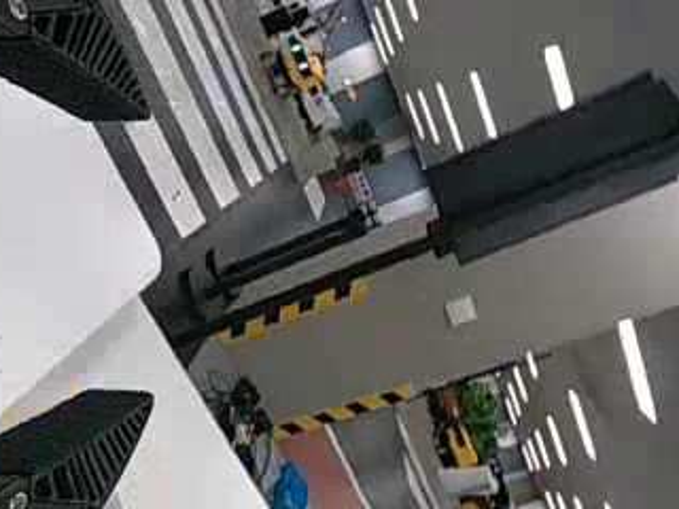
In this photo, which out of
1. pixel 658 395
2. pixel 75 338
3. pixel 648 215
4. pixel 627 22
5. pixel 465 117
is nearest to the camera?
pixel 75 338

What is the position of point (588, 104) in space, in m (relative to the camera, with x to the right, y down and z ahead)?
(0.731, -0.440, 1.368)

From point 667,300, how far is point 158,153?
259.9 centimetres

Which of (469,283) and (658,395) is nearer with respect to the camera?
(469,283)

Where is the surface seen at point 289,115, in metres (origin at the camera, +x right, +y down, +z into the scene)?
(-0.793, -2.196, 7.233)

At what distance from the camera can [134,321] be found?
1.654ft

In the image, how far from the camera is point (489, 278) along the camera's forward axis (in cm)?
218.1

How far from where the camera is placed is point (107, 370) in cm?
43.5

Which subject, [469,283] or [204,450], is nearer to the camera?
[204,450]

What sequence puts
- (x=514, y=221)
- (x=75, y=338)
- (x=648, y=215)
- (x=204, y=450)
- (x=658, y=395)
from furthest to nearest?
(x=658, y=395)
(x=648, y=215)
(x=514, y=221)
(x=204, y=450)
(x=75, y=338)

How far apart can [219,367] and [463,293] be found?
1217 millimetres

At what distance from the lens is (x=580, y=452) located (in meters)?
7.889

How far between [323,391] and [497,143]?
1.514m

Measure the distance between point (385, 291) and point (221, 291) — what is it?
0.799m

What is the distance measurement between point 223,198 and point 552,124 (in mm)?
2299

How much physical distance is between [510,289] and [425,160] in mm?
11139

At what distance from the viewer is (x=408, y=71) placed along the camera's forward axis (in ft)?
32.418

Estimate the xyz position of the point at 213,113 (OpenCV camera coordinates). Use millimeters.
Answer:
(-1006, -1124, 3619)

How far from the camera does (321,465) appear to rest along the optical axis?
3.016 m

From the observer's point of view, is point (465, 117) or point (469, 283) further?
point (465, 117)

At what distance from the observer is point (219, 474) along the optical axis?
1.853ft

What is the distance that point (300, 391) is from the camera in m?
2.364

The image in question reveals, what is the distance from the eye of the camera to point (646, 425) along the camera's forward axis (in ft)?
15.945
